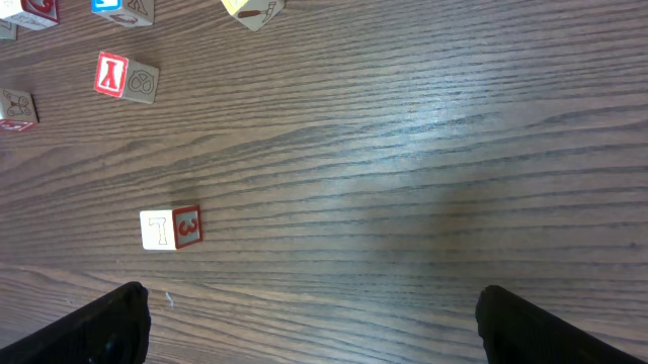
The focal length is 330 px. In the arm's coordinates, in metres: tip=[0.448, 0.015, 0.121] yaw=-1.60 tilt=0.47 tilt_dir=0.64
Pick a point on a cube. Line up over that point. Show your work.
Cube: pixel (172, 226)
Going straight down, the gripper lands at: (380, 221)
Error right in the picture ~ -0.143 m
Error up in the picture ~ -0.008 m
Picture right, in the arm's axes = (cos(yaw), sin(yaw)) = (cos(-1.60), sin(-1.60)) = (-0.029, -1.000)
Picture up, in the arm's axes = (-sin(yaw), cos(yaw)) = (1.000, -0.029)
Move = error right * picture right + error up * picture up = -0.143 * (-0.029, -1.000) + (-0.008) * (1.000, -0.029) = (-0.004, 0.143) m
Target = tip + move = (0.448, 0.015) + (-0.004, 0.143) = (0.444, 0.158) m
Distance to move = sqrt((-0.004)**2 + 0.143**2) = 0.143 m
Already lined up (within 0.02 m)? 0.143 >= 0.02, so no
